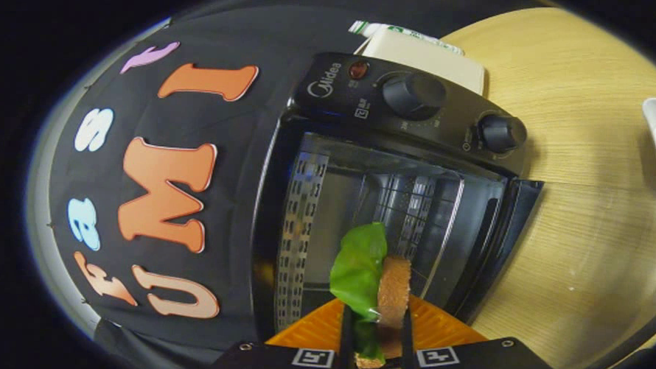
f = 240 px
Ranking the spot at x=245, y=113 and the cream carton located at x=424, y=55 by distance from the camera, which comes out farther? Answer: spot at x=245, y=113
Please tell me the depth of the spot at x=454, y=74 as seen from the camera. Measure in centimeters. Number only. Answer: 22.5
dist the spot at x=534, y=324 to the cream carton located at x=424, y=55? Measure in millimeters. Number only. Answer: 312
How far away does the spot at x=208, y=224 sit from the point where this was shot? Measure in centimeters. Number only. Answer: 57.5
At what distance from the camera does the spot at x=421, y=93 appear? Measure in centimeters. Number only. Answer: 12.3
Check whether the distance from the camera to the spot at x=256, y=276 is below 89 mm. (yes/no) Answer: No
